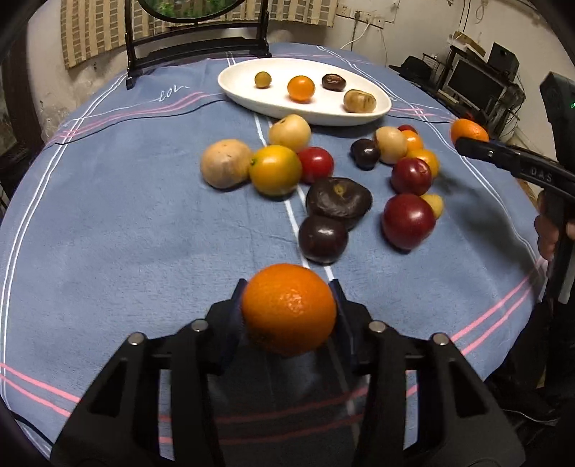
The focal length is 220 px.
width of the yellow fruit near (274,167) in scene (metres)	0.037
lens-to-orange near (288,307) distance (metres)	0.084
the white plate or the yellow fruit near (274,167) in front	yellow fruit
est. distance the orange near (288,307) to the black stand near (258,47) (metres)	0.613
